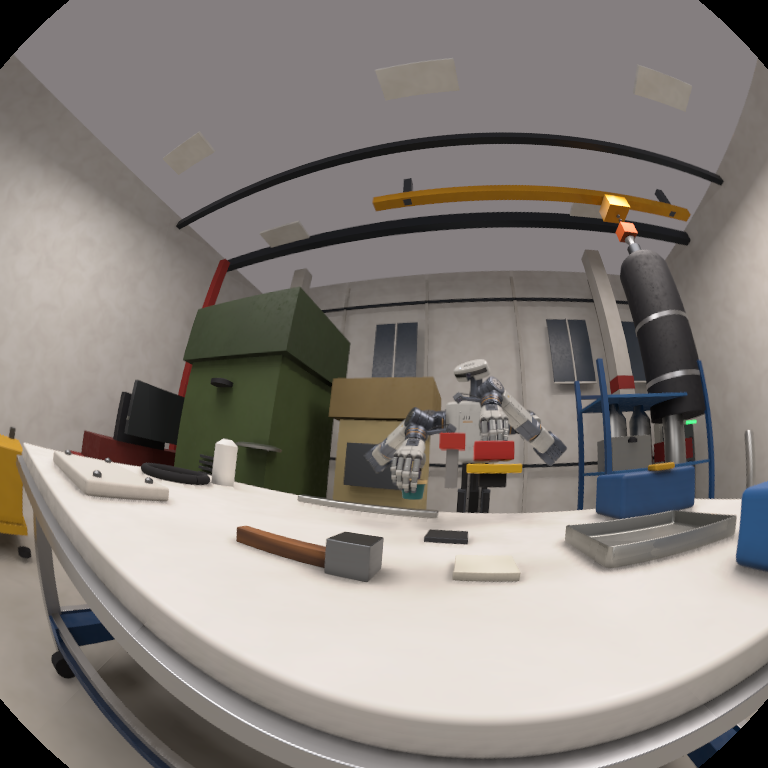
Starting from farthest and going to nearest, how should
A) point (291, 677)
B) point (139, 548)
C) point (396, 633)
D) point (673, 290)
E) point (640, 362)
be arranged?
point (640, 362), point (673, 290), point (139, 548), point (396, 633), point (291, 677)

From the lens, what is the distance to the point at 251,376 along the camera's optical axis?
2352 millimetres

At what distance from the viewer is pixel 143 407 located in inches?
99.90

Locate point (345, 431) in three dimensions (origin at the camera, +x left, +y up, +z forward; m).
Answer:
(0.328, -0.405, 2.518)

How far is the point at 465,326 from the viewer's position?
5.710 meters

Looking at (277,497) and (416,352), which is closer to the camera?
(277,497)

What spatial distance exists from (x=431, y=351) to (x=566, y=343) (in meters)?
2.645

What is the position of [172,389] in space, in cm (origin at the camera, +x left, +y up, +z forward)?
(403.0, -10.5, 471.9)

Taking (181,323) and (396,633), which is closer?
(396,633)

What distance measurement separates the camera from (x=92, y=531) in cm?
21.8

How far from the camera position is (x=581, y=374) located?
459.7cm

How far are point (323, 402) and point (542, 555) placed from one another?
2760 mm

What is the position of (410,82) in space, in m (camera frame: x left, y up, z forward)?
(-0.306, 3.483, 2.189)

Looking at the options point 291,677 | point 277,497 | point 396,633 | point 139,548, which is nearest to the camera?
point 291,677

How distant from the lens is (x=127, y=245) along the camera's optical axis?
342.1 centimetres

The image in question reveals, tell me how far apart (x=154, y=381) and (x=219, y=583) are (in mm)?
5702

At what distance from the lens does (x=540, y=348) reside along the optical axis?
516.1 cm

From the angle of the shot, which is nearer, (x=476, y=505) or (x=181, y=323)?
(x=476, y=505)

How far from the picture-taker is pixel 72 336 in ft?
8.755

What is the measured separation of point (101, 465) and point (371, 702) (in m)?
0.836

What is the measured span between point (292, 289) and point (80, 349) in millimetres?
3829

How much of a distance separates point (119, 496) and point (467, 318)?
5.984 metres

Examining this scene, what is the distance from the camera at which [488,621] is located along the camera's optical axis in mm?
205
